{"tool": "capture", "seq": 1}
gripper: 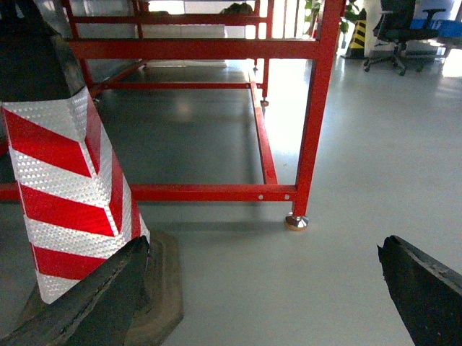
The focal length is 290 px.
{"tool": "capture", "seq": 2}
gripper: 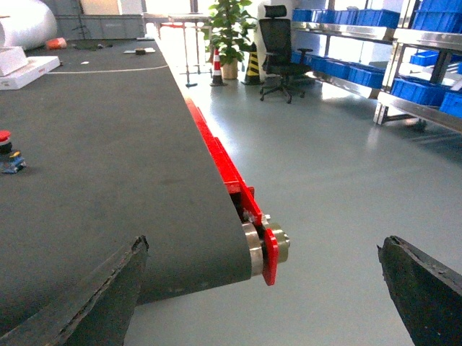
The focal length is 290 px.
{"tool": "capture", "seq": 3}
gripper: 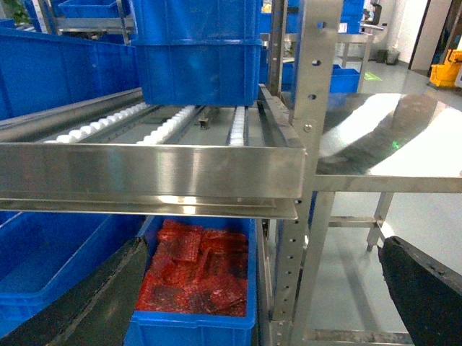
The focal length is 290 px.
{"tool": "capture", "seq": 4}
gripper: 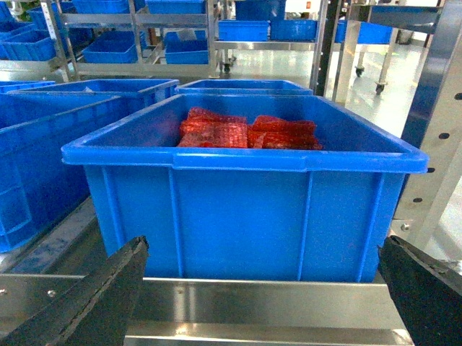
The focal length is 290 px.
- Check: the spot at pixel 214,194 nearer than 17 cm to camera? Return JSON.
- {"value": false}
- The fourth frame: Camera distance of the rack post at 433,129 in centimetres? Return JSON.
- {"value_cm": 36.5}
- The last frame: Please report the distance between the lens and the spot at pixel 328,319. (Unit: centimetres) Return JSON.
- {"value_cm": 34.5}
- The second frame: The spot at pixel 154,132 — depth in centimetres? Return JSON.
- {"value_cm": 77.6}
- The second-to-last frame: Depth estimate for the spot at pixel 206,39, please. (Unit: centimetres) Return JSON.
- {"value_cm": 74.2}
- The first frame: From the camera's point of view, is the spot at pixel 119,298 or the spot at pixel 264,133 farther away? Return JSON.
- {"value": "spot at pixel 264,133"}
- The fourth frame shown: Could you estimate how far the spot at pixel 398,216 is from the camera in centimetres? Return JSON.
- {"value_cm": 42.7}
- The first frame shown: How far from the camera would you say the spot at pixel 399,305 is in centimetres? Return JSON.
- {"value_cm": 9.2}
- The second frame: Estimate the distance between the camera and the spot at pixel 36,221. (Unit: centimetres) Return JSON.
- {"value_cm": 45.3}
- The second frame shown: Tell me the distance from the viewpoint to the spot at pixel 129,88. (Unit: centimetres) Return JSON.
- {"value_cm": 115.8}
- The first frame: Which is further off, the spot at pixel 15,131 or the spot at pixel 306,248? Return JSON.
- {"value": "spot at pixel 306,248"}
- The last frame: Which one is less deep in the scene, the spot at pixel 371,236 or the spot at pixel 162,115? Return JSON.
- {"value": "spot at pixel 371,236"}
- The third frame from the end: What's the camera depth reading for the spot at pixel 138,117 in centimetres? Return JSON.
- {"value_cm": 88.4}
